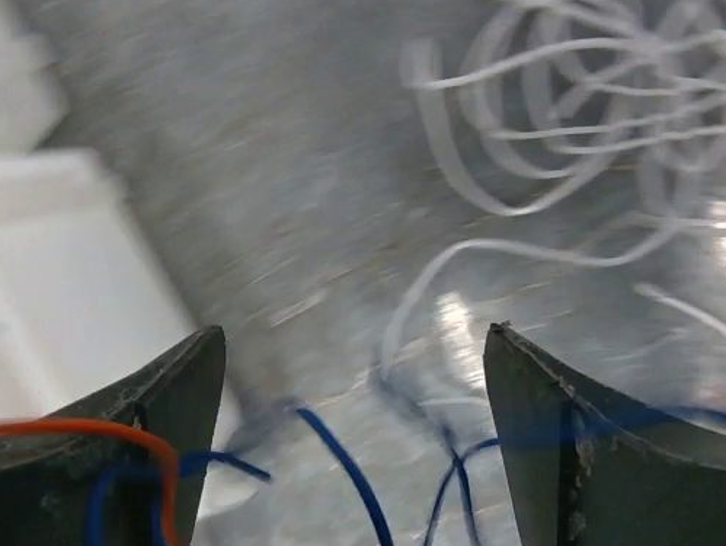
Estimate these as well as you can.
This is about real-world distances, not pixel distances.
distance between pixel x=287, y=287 and pixel x=371, y=497 = 96 mm
estimated depth of pixel x=48, y=101 = 257 mm
pixel x=371, y=497 camera range = 242 mm
pixel x=208, y=542 observed depth = 296 mm
pixel x=432, y=383 distance from viewpoint = 215 mm
